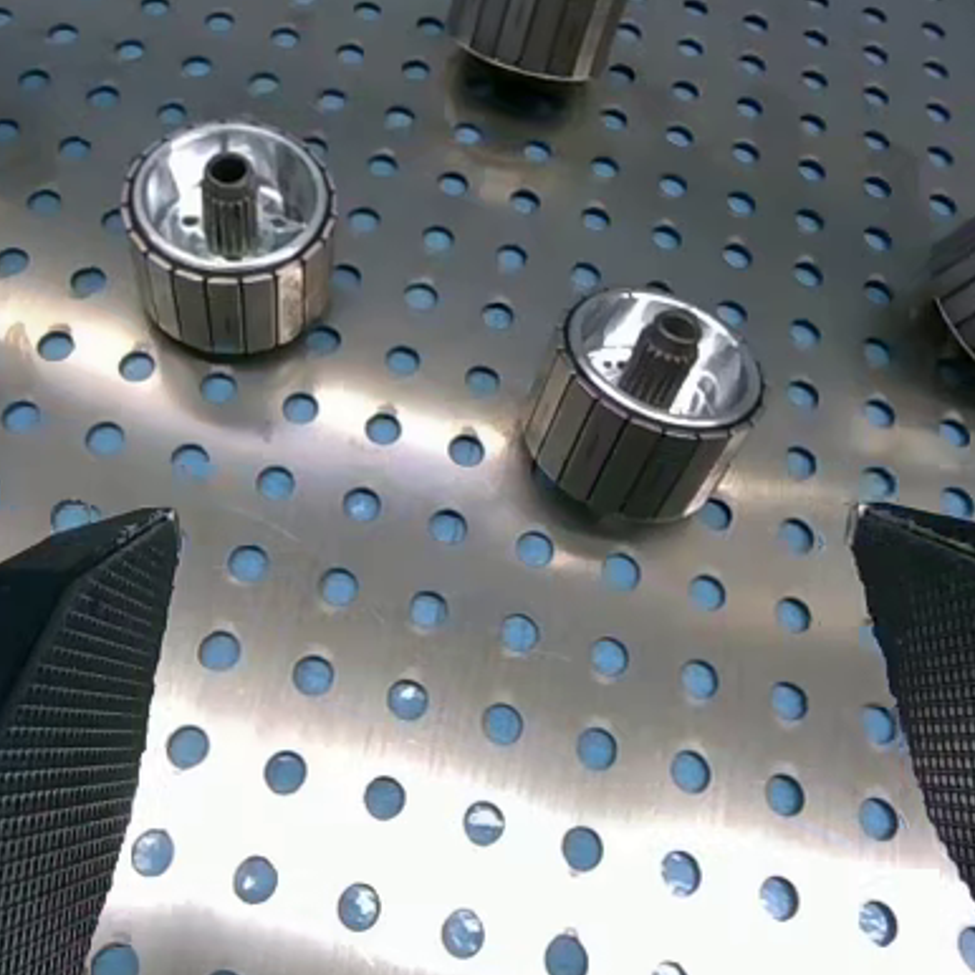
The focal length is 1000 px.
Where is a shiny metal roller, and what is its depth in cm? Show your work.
Pixel: (647, 400)
Opposite edges: (589, 508), (689, 307)
Span in pixels = sqrt((689 - 589)^2 + (508 - 307)^2) = 225 px
True span: about 3.8 cm
Distance from the camera = focal length * true span / span in pixels = 1000 * 3.8 / 225 = 16.9 cm
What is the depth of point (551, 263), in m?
0.210
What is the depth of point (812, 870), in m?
0.154
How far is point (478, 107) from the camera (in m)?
0.232
